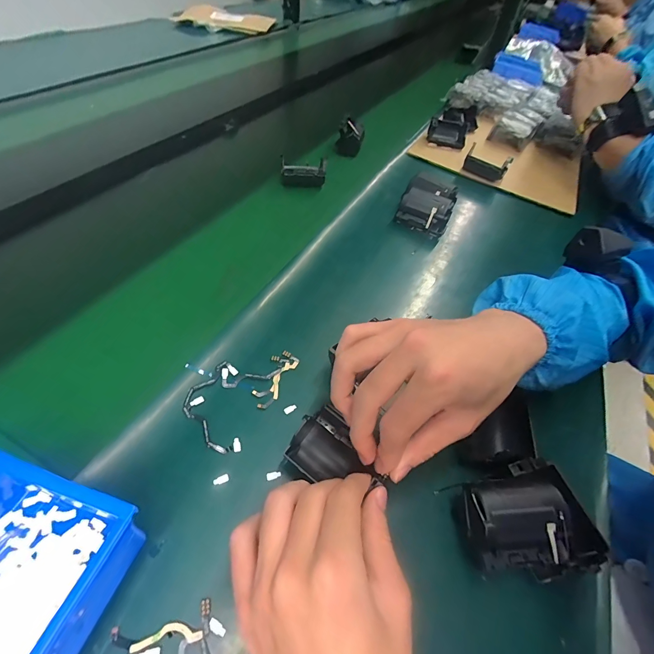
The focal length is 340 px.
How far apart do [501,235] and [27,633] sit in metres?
0.60

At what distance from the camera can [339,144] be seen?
0.59m

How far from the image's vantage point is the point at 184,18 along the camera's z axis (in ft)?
3.30

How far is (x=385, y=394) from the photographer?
0.21 metres

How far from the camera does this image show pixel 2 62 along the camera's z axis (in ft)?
2.67

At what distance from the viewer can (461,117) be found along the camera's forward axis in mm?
670

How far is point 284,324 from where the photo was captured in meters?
0.34

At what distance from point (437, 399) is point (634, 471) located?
38.2 cm

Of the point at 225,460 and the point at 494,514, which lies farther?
the point at 225,460

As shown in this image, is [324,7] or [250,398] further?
[324,7]

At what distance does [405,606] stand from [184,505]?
154 mm

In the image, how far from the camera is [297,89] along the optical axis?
106.9cm

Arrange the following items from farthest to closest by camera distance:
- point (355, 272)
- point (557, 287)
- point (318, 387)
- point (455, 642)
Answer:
point (355, 272), point (318, 387), point (557, 287), point (455, 642)

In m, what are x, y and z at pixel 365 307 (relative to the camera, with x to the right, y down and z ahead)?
(0.041, -0.021, 0.366)

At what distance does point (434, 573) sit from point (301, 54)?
144.2 centimetres

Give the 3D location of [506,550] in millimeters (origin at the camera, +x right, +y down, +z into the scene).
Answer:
(119, 149, 226)

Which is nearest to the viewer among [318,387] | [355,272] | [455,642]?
[455,642]

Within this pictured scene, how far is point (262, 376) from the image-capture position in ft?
1.00

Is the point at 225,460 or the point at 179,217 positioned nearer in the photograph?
the point at 225,460

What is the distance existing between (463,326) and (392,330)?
5.0 centimetres

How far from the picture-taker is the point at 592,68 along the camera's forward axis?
1.740 ft

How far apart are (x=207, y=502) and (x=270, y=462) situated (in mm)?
50

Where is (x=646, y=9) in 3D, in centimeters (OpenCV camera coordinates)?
(138.2, -137.2, 147.1)
